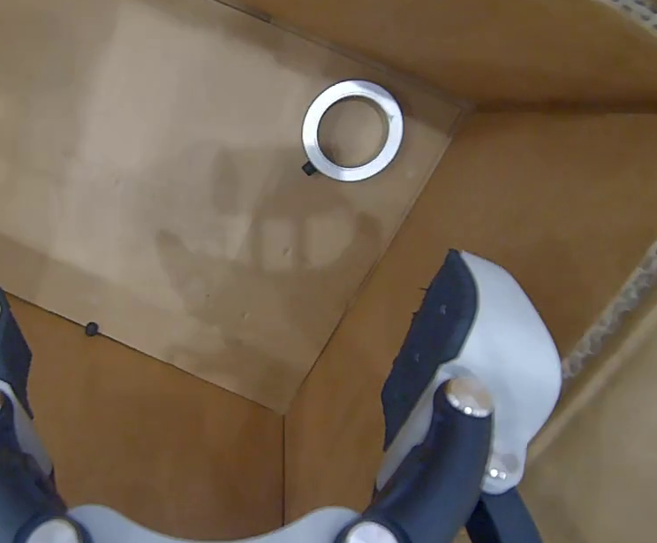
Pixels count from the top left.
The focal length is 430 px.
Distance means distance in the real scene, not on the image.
**How long would a straight line from the point at x=79, y=220 to the point at x=517, y=277 be?**
23.3 centimetres

**How long would a straight line from the point at x=430, y=24 to the point at x=617, y=80 be?**
5.3 centimetres

**How long would a straight line from the point at x=558, y=442 to the point at x=487, y=487 be?**
4.1 centimetres

**Is the point at x=79, y=220 set back farther from the camera than the point at x=487, y=487? Yes or no?**
yes

**Tell me the distance between the camera and the point at x=617, y=80.**
11.9 centimetres

**Looking at this photo, is the point at x=566, y=369 farther from the camera than the point at x=517, y=277? Yes or no?**
no

